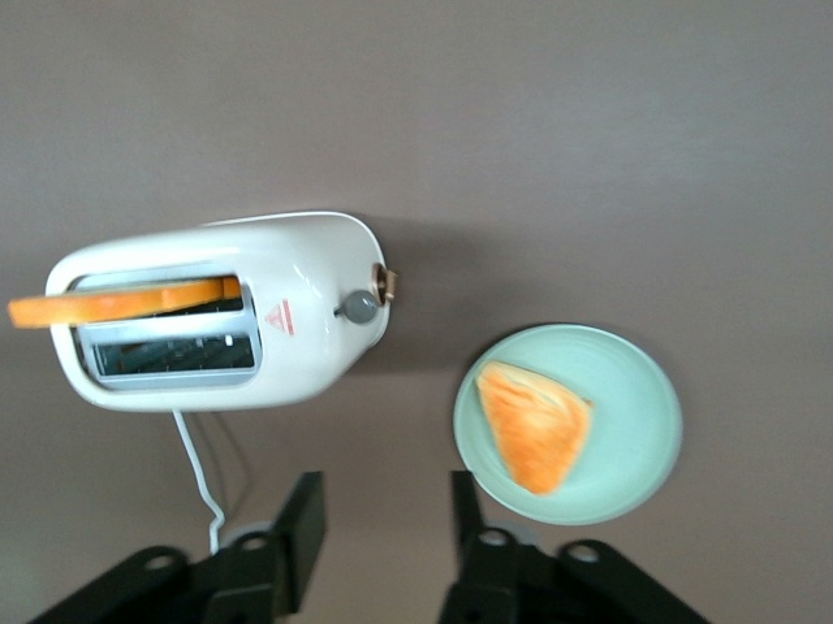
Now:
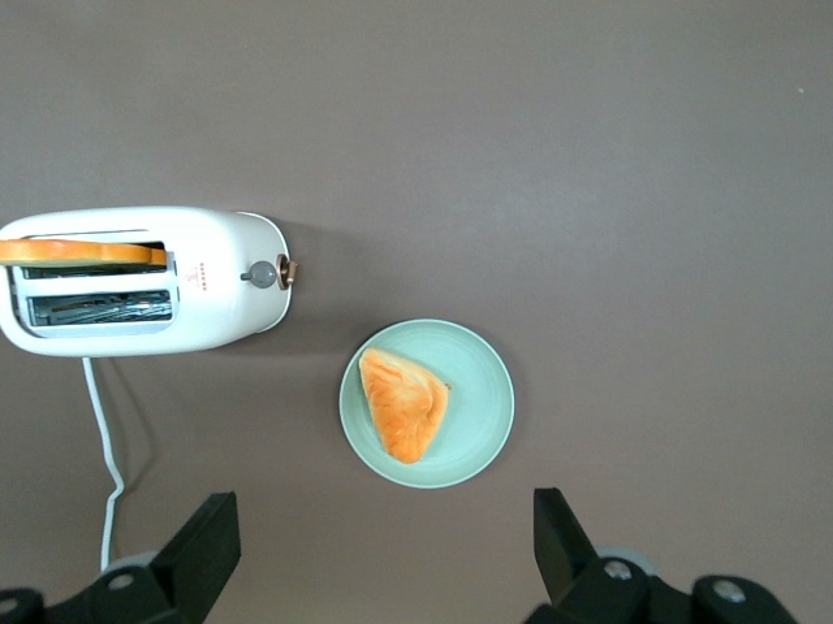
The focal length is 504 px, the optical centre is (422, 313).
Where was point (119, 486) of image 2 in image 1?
[219, 516]
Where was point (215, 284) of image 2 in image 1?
[303, 325]
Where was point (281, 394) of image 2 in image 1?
[387, 417]
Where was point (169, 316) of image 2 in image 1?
[252, 362]
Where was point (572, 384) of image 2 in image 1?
[754, 394]
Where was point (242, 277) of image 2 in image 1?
[335, 312]
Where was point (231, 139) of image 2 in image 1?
[300, 118]
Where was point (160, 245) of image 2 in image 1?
[233, 276]
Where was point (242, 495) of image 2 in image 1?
[352, 526]
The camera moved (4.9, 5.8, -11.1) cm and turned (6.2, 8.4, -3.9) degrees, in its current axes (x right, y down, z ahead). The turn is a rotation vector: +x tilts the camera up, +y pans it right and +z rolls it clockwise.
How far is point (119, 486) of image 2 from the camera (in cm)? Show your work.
Match in image 1: (219, 516)
Lens distortion: small
Without the rotation = (219, 516) rotated by (-6.2, -8.4, 3.9) degrees = (95, 583)
Shift in y = 583 - 486 = 97 px
Pixels from centre = 583 - 313 = 270 px
Depth = (focal length · move down - pixels from centre · move ahead) / shift = (504 · 5.8 - 270 · (-11.1)) / 97 = (2923.2 - (-2997)) / 97 = 5920.2 / 97 = 61.0 cm
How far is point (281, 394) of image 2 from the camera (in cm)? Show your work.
Match in image 1: (387, 417)
Lens distortion: small
Without the rotation = (387, 417) rotated by (-6.2, -8.4, 3.9) degrees = (300, 473)
Shift in y = 473 - 394 = 79 px
Pixels from centre = 473 - 313 = 160 px
Depth = (focal length · move down - pixels from centre · move ahead) / shift = (504 · 5.8 - 160 · (-11.1)) / 79 = (2923.2 - (-1776)) / 79 = 4699.2 / 79 = 59.5 cm
